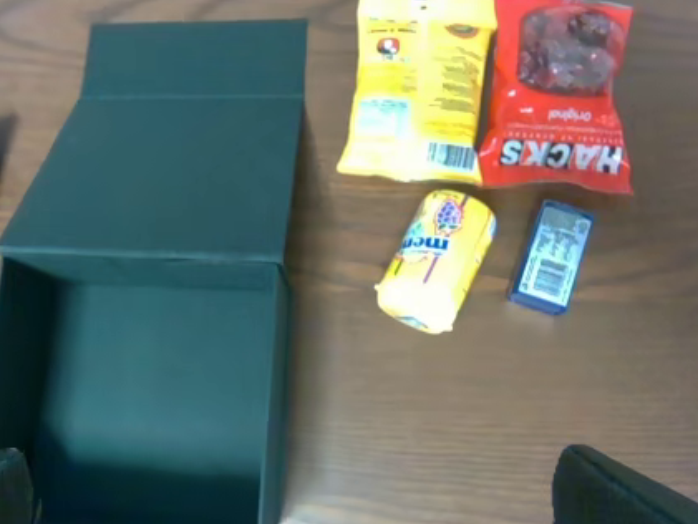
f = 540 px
Operator: If the yellow packet at (423,35) were moved slightly rightward in the frame, would it get farther from the red crinkly snack packet at (556,135) in the image?
[A] no
[B] yes
Robot: [A] no
Operator: After a 180-degree roll of the camera about its lens axis, is the yellow packet at (423,35) pictured to the right or left of the red crinkly snack packet at (556,135)?
[A] left
[B] right
Robot: [B] right
Operator: Which is nearer to bumping into the bottom border of the picture: the red crinkly snack packet at (556,135) or the yellow packet at (423,35)?
[A] the yellow packet
[B] the red crinkly snack packet
Robot: [B] the red crinkly snack packet
Operator: If objects were handed over in order from the top of the image to the bottom, which of the yellow packet at (423,35) or the red crinkly snack packet at (556,135) would be handed over last?
[A] the yellow packet
[B] the red crinkly snack packet
Robot: [B] the red crinkly snack packet
